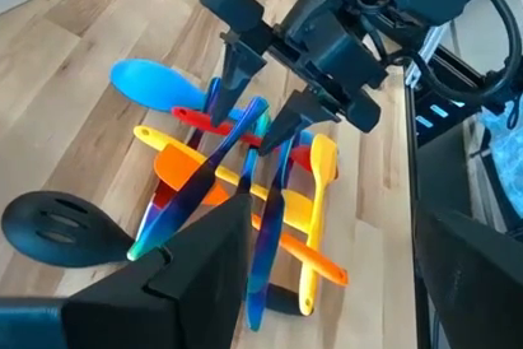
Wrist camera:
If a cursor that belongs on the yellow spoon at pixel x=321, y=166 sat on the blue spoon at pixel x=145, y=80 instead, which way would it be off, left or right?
Left.
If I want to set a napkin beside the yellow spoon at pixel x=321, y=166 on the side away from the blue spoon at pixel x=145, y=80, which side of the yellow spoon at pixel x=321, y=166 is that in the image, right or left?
Right.
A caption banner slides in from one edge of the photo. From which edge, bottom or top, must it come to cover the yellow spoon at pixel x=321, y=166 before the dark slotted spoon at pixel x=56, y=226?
Top.
